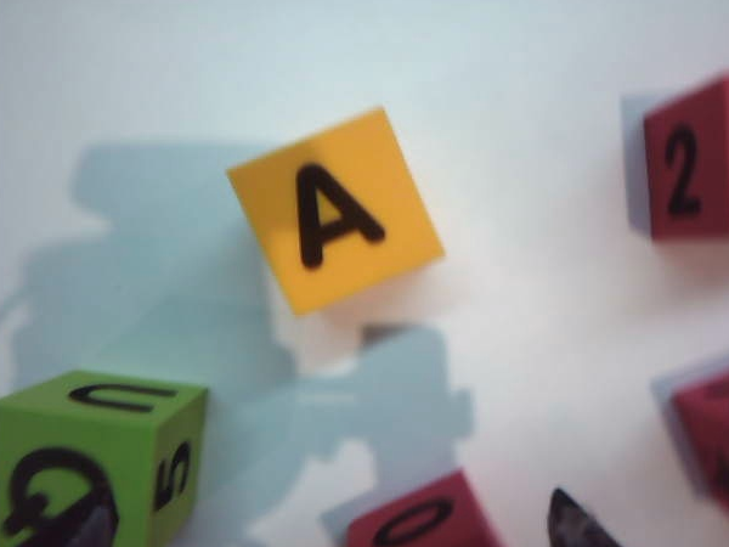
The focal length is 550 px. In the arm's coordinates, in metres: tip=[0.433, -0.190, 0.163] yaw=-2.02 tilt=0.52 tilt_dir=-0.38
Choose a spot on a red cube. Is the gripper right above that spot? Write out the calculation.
Red cube: pixel (704, 139)
Where the gripper would land: (371, 389)
Gap right in the image ≈ 0.103 m
Gap up in the image ≈ 0.088 m
Image right, in the arm's axes = (cos(yaw), sin(yaw)) = (cos(-2.02), sin(-2.02)) = (-0.434, -0.901)
Image up, in the arm's axes = (-sin(yaw), cos(yaw)) = (0.901, -0.434)
Move = gap right × image right + gap up × image up = 0.103 × (-0.434, -0.901) + 0.088 × (0.901, -0.434) = (0.035, -0.131) m
Goal = tip + move = (0.433, -0.190) + (0.035, -0.131) = (0.468, -0.321) m
Length of the move = √(0.035² + (-0.131)²) = 0.136 m
Lined up (within 0.02 m)? 0.136 ≥ 0.02, so no
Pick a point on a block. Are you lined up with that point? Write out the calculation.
Block: pixel (331, 203)
Where the gripper would land: (371, 389)
Gap right in the image ≈ -0.010 m
Gap up in the image ≈ 0.063 m
Image right, in the arm's axes = (cos(yaw), sin(yaw)) = (cos(-2.02), sin(-2.02)) = (-0.434, -0.901)
Image up, in the arm's axes = (-sin(yaw), cos(yaw)) = (0.901, -0.434)
Move = gap right × image right + gap up × image up = -0.010 × (-0.434, -0.901) + 0.063 × (0.901, -0.434) = (0.061, -0.018) m
Goal = tip + move = (0.433, -0.190) + (0.061, -0.018) = (0.494, -0.208) m
Length of the move = √(0.061² + (-0.018)²) = 0.064 m
Lined up (within 0.02 m)? 0.064 ≥ 0.02, so no
